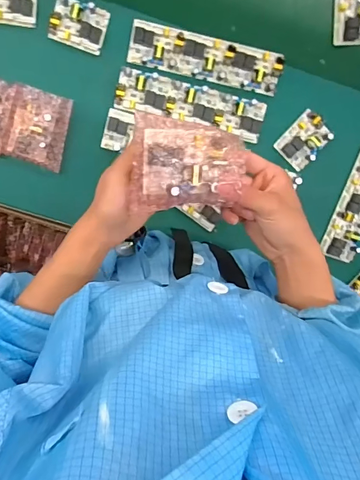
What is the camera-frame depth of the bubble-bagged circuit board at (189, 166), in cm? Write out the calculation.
Edges: (132, 171), (246, 171)
Physical size parallel to the image plane ≈ 11.2 cm
Size in the image = 246 - 132 = 114 px
Focal length ≈ 400 px
Distance = focal length * physical size / size in the image = 400 * 11.2 / 114 = 39.3 cm
